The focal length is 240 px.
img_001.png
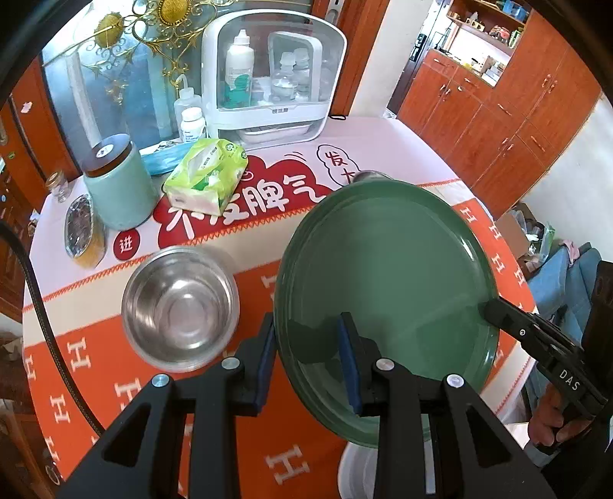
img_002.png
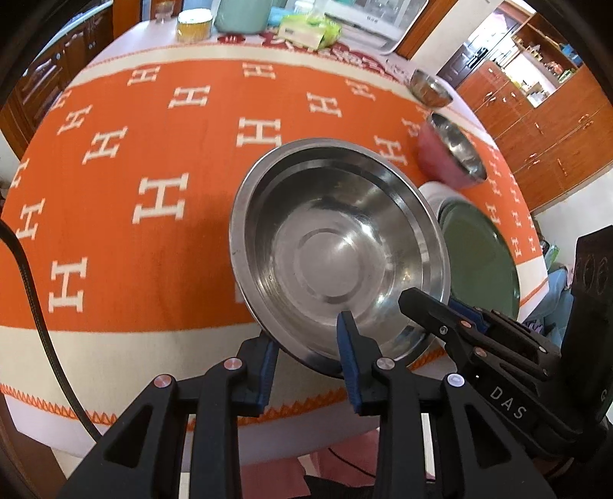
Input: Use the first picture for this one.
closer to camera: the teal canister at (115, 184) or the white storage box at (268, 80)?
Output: The teal canister
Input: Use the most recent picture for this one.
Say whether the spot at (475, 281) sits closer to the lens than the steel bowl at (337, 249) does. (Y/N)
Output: N
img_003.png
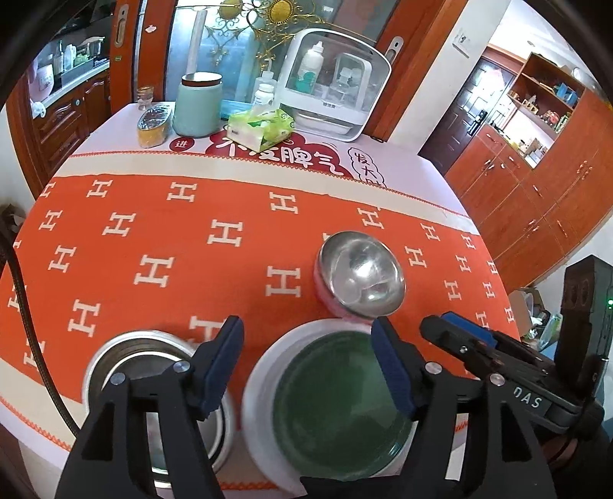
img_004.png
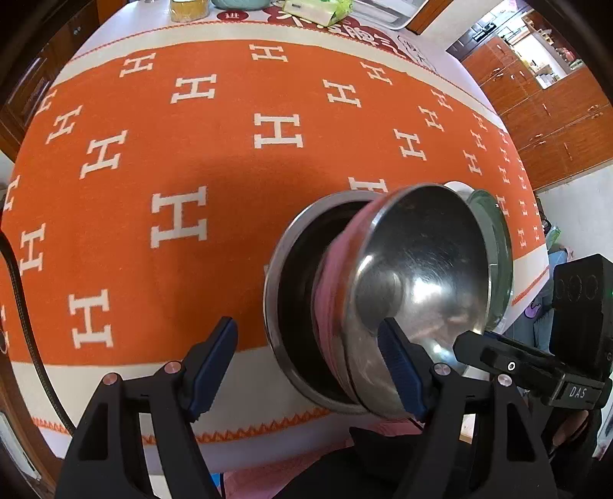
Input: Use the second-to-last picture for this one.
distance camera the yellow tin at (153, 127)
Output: Approximately 350 millimeters
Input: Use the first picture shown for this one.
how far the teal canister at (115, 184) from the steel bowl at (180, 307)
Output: Approximately 201 millimeters
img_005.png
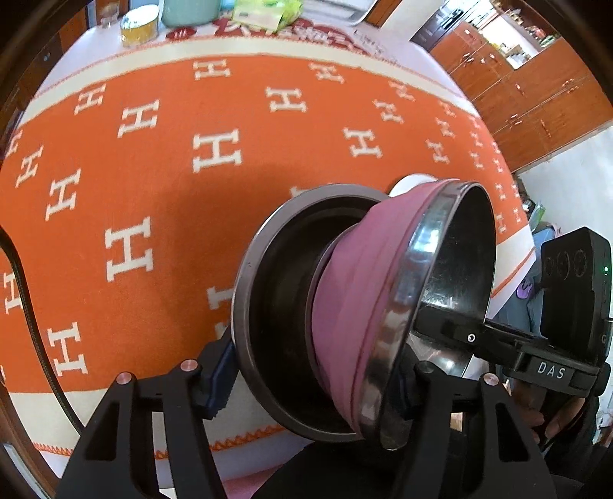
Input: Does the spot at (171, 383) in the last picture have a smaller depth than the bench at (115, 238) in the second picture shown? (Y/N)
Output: Y
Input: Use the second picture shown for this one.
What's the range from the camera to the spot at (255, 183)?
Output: Approximately 118 millimeters
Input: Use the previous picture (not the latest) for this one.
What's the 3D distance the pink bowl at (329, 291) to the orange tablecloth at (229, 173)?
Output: Approximately 140 millimeters
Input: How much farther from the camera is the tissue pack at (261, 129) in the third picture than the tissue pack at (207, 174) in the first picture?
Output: 96 millimeters
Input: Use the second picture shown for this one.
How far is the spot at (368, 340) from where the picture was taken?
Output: Approximately 95 millimeters
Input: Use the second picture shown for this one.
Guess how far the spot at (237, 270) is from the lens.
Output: Approximately 101 millimeters
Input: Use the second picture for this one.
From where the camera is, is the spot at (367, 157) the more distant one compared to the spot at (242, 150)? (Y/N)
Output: N
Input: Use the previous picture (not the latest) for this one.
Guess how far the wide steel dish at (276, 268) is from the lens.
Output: Approximately 128 millimeters
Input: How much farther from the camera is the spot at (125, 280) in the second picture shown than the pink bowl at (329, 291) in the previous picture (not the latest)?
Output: 47 millimeters
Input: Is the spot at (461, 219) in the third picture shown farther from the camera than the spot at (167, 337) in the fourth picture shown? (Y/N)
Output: Y
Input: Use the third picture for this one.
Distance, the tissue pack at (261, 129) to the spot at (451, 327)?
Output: Approximately 458 millimeters
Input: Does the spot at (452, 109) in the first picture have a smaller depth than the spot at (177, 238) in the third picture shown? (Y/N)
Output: N
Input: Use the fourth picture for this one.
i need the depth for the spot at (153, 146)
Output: Approximately 159 millimeters
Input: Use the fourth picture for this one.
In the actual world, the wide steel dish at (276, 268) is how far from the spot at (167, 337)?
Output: Approximately 100 millimeters
